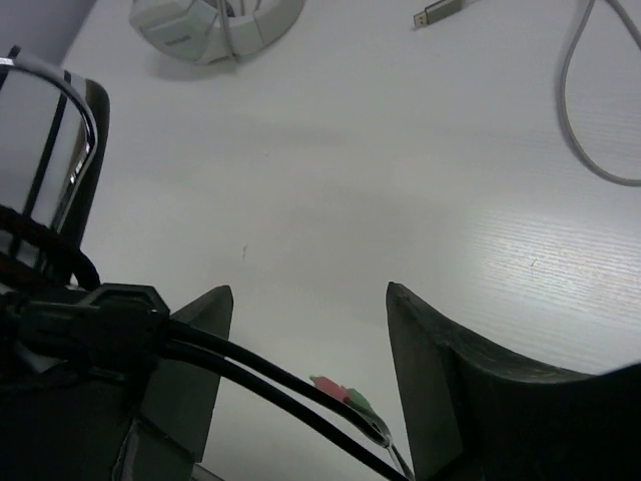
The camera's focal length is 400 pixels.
How much further from the camera does pixel <303, 154> appear to be than pixel <539, 408>? Round it.

35 centimeters

When you look at this picture and think about how far things are from the camera, which would you say is nearer, pixel <255, 55> or pixel <579, 360>?

pixel <579, 360>

From this vantage point, how far off is pixel <604, 20>? Round it.

33 centimeters

